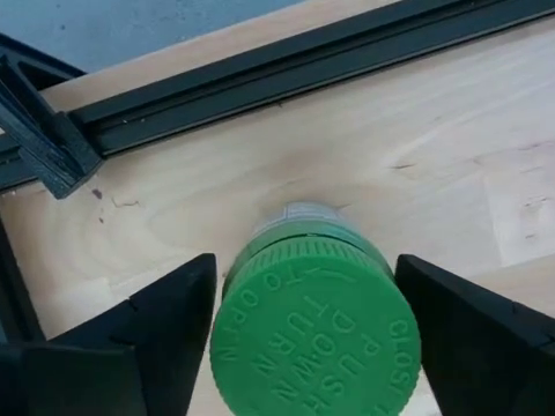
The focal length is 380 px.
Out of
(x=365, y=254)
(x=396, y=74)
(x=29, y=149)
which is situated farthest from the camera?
(x=396, y=74)

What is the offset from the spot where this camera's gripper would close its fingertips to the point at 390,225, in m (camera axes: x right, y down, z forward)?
(0.041, -0.012, 0.057)

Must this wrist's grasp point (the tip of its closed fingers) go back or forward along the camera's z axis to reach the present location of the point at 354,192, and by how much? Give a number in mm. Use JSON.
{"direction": "forward", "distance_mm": 57}

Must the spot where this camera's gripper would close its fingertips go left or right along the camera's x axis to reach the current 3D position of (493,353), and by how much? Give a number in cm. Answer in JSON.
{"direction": "right", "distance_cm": 3.0}

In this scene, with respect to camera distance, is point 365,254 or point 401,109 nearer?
point 365,254

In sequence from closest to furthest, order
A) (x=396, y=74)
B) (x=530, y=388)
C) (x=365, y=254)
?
1. (x=530, y=388)
2. (x=365, y=254)
3. (x=396, y=74)

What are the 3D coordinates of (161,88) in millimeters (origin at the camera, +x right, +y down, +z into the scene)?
(-49, -50, 156)

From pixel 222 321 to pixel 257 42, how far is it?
0.13 meters

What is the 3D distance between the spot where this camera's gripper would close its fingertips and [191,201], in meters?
0.08

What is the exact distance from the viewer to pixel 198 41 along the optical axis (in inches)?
6.51

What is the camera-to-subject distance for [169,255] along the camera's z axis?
170 mm

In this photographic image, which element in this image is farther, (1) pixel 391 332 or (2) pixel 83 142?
(2) pixel 83 142

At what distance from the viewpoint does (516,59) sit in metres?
0.16

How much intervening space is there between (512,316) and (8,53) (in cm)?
20.1

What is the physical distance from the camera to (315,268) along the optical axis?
7.3 centimetres

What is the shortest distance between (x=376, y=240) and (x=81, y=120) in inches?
5.40

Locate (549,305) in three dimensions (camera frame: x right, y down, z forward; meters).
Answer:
(0.120, 0.043, 0.165)

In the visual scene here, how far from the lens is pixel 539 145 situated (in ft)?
0.53

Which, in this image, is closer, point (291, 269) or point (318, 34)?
point (291, 269)

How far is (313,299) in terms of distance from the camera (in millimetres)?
74

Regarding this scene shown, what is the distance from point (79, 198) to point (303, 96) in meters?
0.11

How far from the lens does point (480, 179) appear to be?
0.16 m

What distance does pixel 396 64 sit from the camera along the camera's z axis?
160 millimetres

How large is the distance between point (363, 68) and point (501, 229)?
0.09 metres

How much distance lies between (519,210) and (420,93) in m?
0.07

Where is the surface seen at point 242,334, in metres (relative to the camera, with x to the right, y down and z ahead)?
(-0.007, 0.026, 0.075)

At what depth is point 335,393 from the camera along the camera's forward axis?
75 mm
